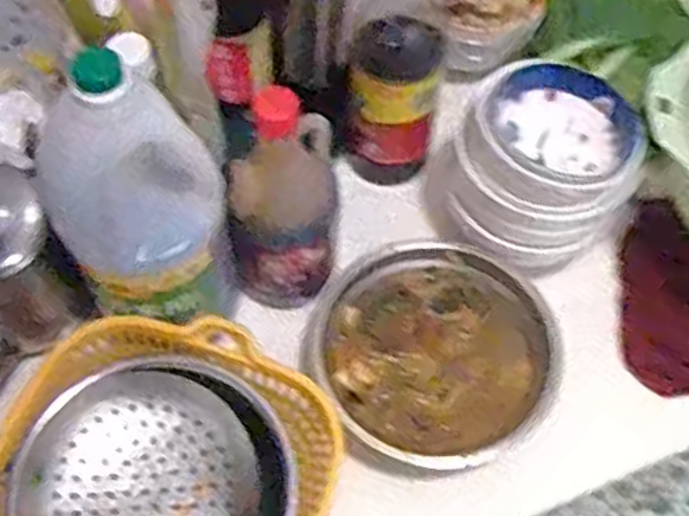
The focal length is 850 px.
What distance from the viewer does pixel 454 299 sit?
0.713 metres

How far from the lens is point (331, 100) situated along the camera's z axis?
0.776 m

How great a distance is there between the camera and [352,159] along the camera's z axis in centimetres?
80.2

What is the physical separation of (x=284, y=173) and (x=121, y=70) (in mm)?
159

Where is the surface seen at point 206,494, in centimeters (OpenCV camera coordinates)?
(-10.3, 17.5, 60.7)

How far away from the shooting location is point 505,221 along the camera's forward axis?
2.325 ft

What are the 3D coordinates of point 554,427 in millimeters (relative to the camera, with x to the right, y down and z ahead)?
(154, 127, 631)

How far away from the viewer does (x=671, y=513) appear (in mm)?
1521

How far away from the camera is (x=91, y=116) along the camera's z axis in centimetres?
50.9

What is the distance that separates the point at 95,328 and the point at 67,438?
0.274 feet

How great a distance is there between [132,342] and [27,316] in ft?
0.319

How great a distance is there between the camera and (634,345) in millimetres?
768

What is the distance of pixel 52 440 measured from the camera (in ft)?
1.955

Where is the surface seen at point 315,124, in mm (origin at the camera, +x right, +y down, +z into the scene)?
(-23, -94, 617)

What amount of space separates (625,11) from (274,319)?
1.462 ft

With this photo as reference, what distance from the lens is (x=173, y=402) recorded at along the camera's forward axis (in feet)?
2.048
